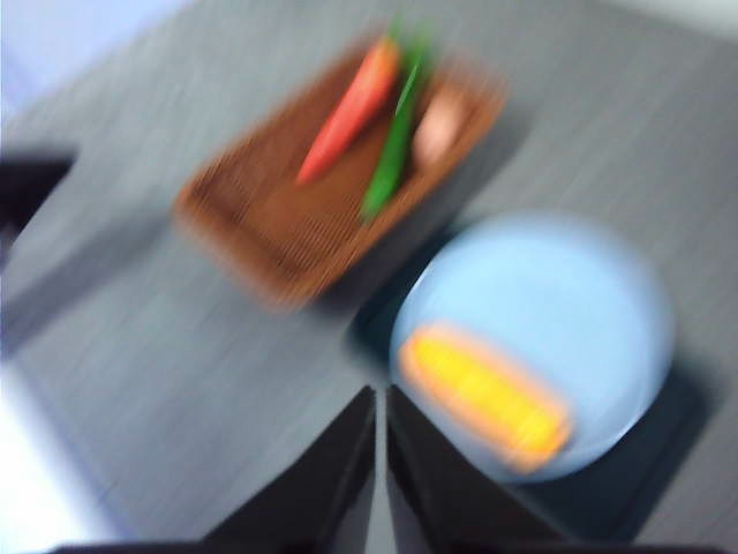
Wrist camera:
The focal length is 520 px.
- d(the plate @ <565, 290>, the corn @ <484, 396>): 5.6 inches
- foreground pick, the plate @ <565, 290> vs the corn @ <484, 396>: The corn
- point <480, 172> depth estimate: 22.4 inches
- farthest of point <528, 87> and point <713, 465>: Point <528, 87>
- camera-to-point <491, 379> distance: 15.3 inches
